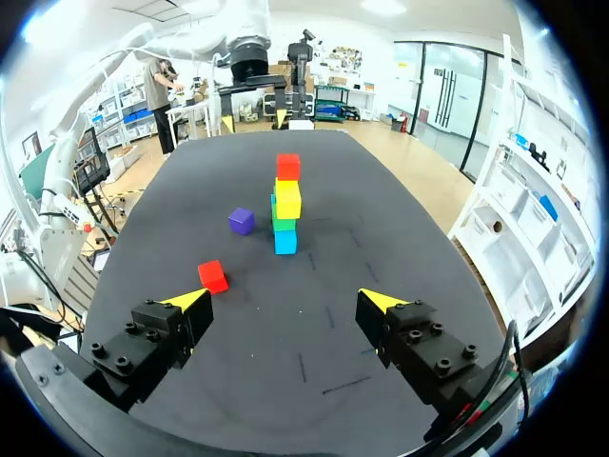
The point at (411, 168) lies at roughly 8 feet from the camera.
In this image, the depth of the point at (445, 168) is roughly 8 feet.
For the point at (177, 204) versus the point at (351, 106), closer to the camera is the point at (177, 204).
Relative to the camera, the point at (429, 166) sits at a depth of 8 feet.
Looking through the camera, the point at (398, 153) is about 9 feet away.
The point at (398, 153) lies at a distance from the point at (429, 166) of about 2 feet.
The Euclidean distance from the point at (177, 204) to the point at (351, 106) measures 16 feet.
